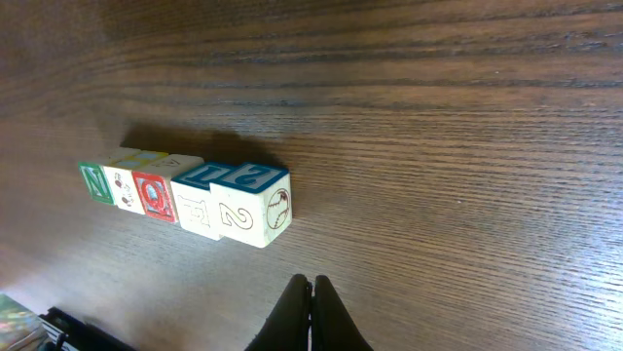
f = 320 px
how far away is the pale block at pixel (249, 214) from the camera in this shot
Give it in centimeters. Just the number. 14.9
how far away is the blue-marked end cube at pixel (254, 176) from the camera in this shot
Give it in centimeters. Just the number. 15.8
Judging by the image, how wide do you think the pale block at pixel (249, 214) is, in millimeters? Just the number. 41
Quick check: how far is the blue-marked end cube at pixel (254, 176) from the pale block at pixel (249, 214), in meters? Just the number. 0.020
